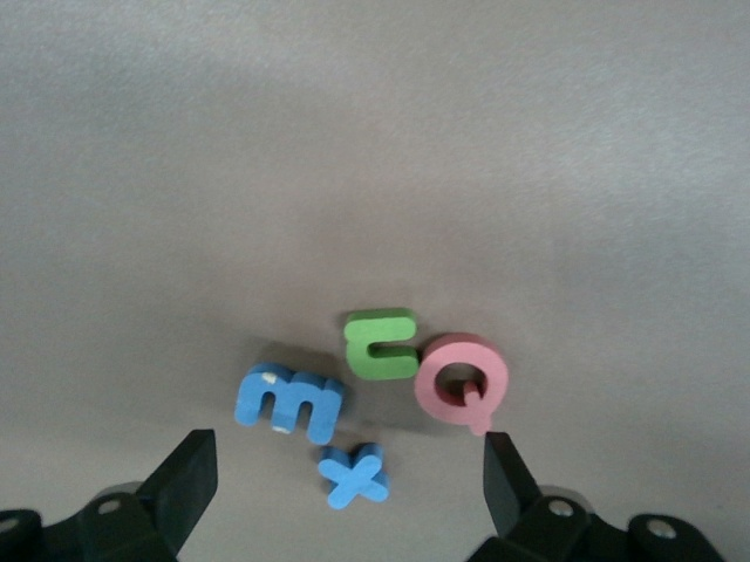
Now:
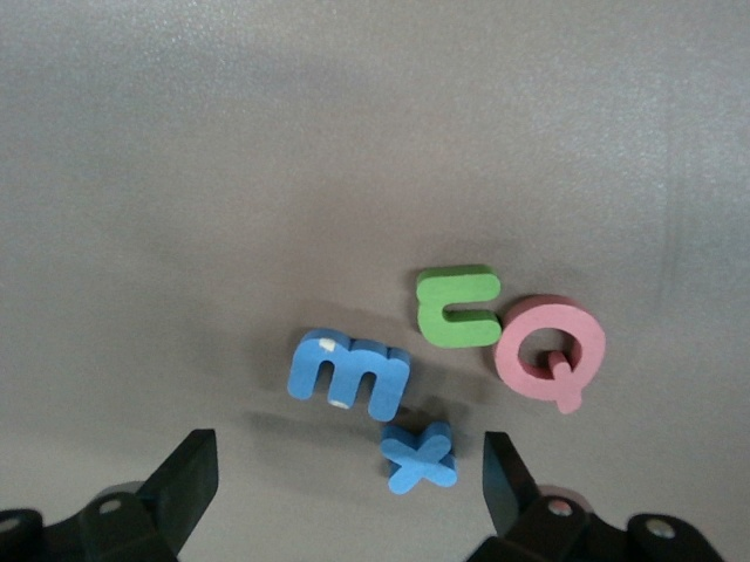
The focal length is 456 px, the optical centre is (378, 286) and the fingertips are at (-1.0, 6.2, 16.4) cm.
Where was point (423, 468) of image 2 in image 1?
[358, 485]
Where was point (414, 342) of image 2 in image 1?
[346, 374]
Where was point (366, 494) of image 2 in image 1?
[309, 509]
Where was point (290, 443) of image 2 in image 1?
[240, 464]
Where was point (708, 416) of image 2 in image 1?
[603, 434]
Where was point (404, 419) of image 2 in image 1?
[340, 442]
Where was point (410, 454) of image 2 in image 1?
[346, 473]
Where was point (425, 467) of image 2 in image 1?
[360, 484]
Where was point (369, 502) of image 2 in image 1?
[312, 517]
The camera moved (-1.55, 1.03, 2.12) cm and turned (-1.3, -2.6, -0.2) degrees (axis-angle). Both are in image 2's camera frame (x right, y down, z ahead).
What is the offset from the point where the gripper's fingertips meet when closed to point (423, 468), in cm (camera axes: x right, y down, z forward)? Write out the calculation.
In image 1: (358, 485)
Lens distortion: small
With the camera's turn undone = (358, 485) rotated by (1.3, 2.6, 0.2) degrees = (378, 473)
Disparity in x = 378 - 423 = -45 px
Pixels from centre = 378 - 378 = 0 px
Depth = (focal length * move right - pixels from centre * move ahead) / disparity = (456 * (-1.55) - 0 * 2.12) / (-45) = (-706.8 - 0) / (-45) = -706.8 / (-45) = 15.7 cm
Right of the camera = (x - centre x) * depth / focal length = (423 - 378) * 15.7 / 456 = 1.5 cm
Down from the camera = (y - centre y) * depth / focal length = (468 - 286) * 15.7 / 456 = 6.3 cm
Offset = (right, down, depth) - fingertips = (1.5, 6.3, 15.7) - (-1.0, 6.2, 16.4) = (2.5, 0.1, -0.7) cm
Between the fingers? maybe
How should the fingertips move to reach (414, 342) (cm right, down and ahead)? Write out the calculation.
In image 1: (346, 374)
Lens distortion: small
With the camera's turn undone = (346, 374) rotated by (1.3, 2.6, 0.2) degrees = (367, 363)
Disparity in x = 367 - 414 = -47 px
Pixels from centre = 367 - 378 = -11 px
Depth = (focal length * move right - pixels from centre * move ahead) / disparity = (456 * (-1.55) - (-11) * 2.12) / (-47) = (-706.8 - (-23.32)) / (-47) = -683.48 / (-47) = 14.5 cm
Right of the camera = (x - centre x) * depth / focal length = (414 - 378) * 14.5 / 456 = 1.1 cm
Down from the camera = (y - centre y) * depth / focal length = (342 - 286) * 14.5 / 456 = 1.8 cm
Offset = (right, down, depth) - fingertips = (1.1, 1.8, 14.5) - (-1.0, 6.2, 16.4) = (2.1, -4.4, -1.9) cm
Between the fingers? no
